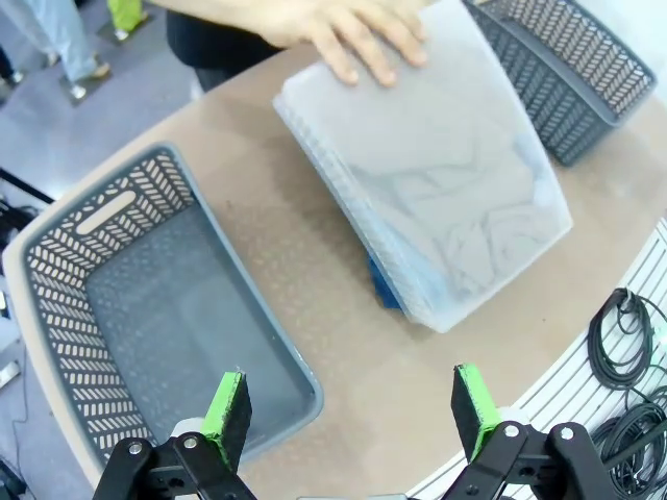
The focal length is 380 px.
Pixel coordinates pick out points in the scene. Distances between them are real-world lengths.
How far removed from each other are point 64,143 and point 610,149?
2.094 meters

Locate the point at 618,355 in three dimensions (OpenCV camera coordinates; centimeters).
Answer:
(51.8, 18.9, 52.9)

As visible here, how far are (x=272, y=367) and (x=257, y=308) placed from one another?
0.068m

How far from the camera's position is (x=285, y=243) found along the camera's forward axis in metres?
0.447

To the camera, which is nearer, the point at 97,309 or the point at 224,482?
the point at 224,482

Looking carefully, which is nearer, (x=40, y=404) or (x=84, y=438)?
(x=84, y=438)

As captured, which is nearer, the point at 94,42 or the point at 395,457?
the point at 395,457

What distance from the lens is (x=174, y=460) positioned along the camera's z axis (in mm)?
84

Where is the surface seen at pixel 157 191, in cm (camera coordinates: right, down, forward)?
(-20.1, -7.0, 40.0)

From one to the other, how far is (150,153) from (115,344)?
0.239 meters

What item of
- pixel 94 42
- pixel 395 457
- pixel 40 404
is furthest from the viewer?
pixel 94 42

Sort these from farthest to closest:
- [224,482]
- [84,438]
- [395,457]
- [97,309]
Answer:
[97,309]
[395,457]
[84,438]
[224,482]

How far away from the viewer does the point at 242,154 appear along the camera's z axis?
0.484 meters

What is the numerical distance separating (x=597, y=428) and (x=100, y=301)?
804 millimetres

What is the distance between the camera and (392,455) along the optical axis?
0.374 meters

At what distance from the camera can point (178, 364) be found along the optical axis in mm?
403

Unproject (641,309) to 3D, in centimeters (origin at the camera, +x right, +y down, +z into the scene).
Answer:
(58.6, 11.1, 54.2)

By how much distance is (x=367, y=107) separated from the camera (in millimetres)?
300

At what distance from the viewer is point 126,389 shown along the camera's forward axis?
0.387m

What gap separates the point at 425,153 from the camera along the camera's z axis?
32.0 cm

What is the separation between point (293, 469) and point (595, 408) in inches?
20.56

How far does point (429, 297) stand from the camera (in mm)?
338
